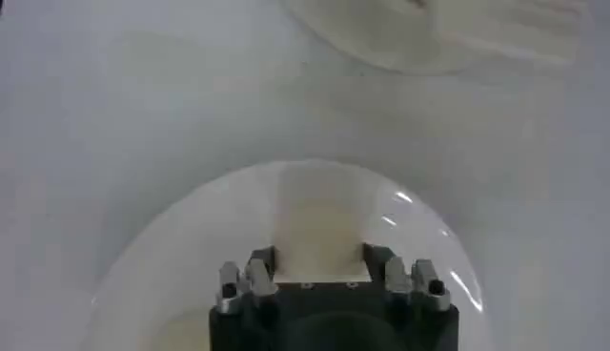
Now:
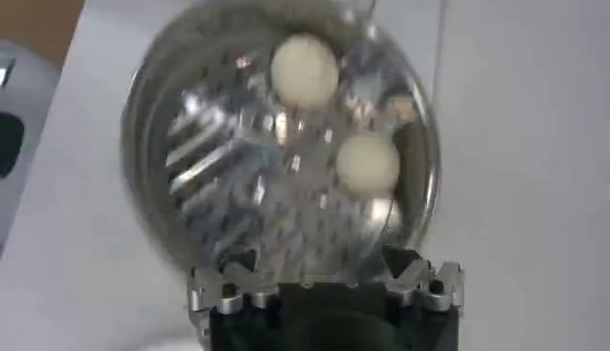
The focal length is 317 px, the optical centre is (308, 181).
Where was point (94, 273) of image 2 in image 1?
[161, 54]
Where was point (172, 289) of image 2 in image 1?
[285, 90]
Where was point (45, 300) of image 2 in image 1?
[90, 93]
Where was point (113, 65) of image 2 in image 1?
out of view
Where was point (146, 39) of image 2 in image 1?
out of view
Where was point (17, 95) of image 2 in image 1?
out of view
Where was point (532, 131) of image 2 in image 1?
out of view
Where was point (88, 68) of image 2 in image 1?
out of view
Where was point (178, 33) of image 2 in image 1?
out of view
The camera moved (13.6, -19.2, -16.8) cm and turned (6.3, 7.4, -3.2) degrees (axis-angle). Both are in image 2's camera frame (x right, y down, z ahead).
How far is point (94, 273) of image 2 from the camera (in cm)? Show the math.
Match in image 1: (161, 54)
Lens distortion: small
With the camera's turn undone = (161, 54) rotated by (-6.3, -7.4, 3.2) degrees = (122, 76)
Shift in y = 76 - 273 = -197 px
Pixels from centre = 76 - 181 = -105 px
Depth = (focal length · move down - pixels from centre · move ahead) / shift = (317 · (-19.2) - (-105) · (-16.8)) / (-197) = (-6086.4 - 1764) / (-197) = -7850.4 / (-197) = 39.8 cm
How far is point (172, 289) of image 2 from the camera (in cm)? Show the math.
Match in image 1: (285, 90)
Lens distortion: small
With the camera's turn undone = (285, 90) rotated by (-6.3, -7.4, 3.2) degrees = (248, 123)
Shift in y = 123 - 289 = -166 px
Pixels from centre = 123 - 181 = -58 px
Depth = (focal length · move down - pixels from centre · move ahead) / shift = (317 · (-19.2) - (-58) · (-16.8)) / (-166) = (-6086.4 - 974.4) / (-166) = -7060.8 / (-166) = 42.5 cm
